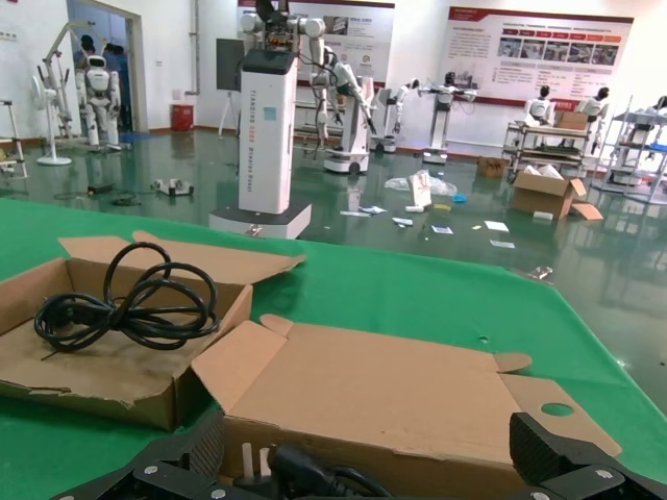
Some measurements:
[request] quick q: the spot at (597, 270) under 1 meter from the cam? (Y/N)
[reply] N
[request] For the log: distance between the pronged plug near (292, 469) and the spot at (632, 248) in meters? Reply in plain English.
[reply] Straight line: 4.40 meters.
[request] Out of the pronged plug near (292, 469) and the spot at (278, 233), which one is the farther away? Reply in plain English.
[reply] The spot at (278, 233), it's more distant.
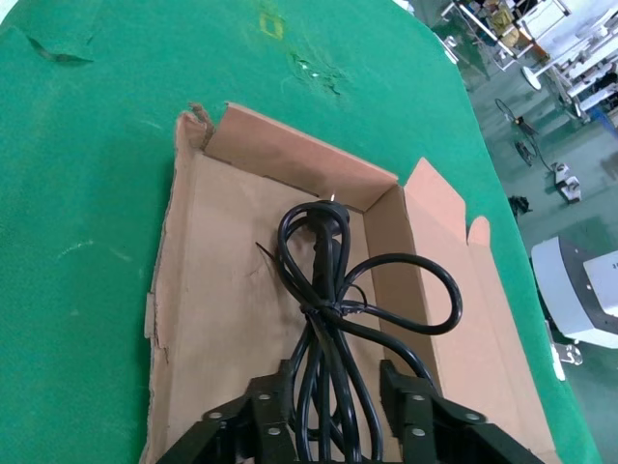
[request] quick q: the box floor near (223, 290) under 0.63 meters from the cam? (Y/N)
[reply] Y
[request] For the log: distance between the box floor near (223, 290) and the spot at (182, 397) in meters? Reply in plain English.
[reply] Straight line: 0.07 meters.
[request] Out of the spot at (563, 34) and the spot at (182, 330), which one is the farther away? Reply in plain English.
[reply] The spot at (563, 34), it's more distant.
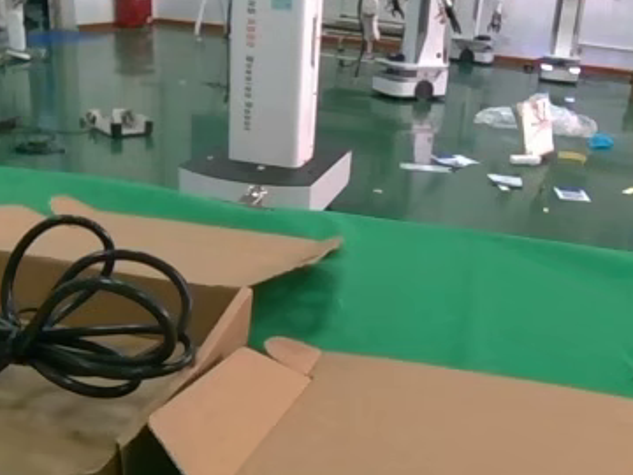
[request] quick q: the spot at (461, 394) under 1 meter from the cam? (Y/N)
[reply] Y
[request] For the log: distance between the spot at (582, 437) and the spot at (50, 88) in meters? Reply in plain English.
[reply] Straight line: 5.18 meters.
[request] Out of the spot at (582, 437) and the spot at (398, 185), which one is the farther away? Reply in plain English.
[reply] The spot at (398, 185), it's more distant.
